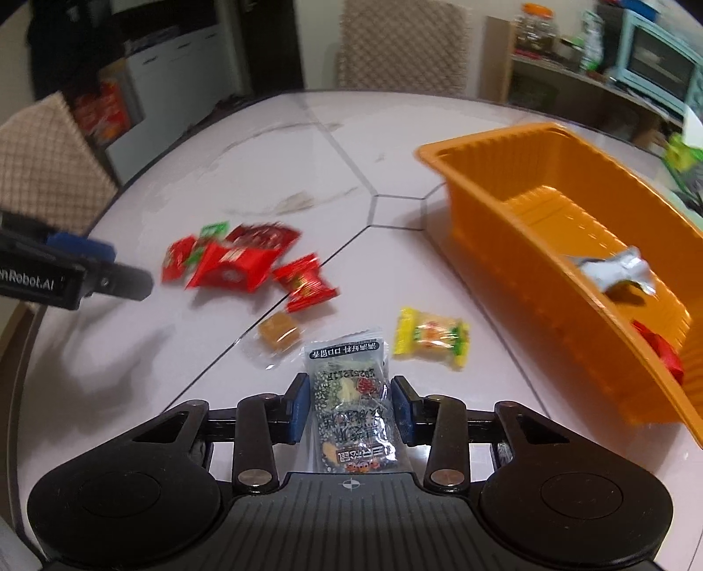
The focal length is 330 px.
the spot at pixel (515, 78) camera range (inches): 37
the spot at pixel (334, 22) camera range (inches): 37
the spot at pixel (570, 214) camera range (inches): 10
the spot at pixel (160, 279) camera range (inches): 10
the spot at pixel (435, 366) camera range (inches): 7
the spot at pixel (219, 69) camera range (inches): 84
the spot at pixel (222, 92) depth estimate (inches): 91
